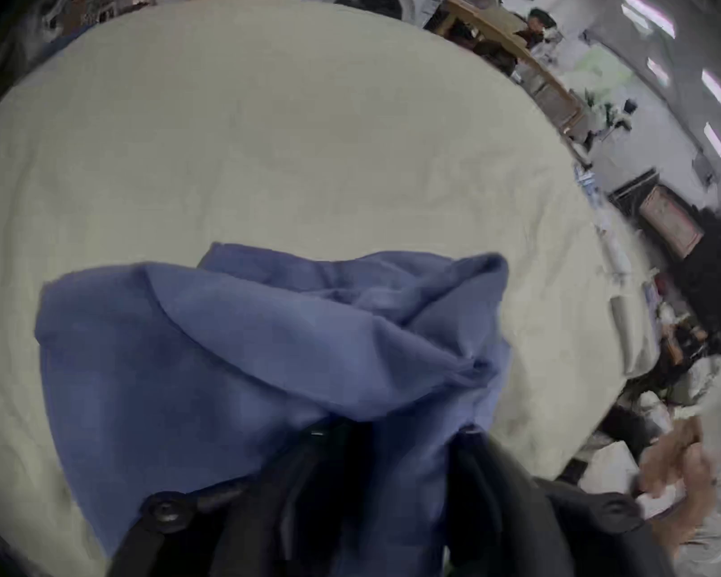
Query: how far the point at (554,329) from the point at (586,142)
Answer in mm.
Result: Roughly 4359 mm
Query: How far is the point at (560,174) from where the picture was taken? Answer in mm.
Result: Roughly 381 mm
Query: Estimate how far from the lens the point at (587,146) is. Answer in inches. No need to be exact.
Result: Roughly 93 in
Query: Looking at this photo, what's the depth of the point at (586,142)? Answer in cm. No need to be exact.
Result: Roughly 233 cm
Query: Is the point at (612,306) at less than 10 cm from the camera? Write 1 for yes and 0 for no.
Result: 0
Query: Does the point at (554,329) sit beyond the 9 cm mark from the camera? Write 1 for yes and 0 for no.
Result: 1
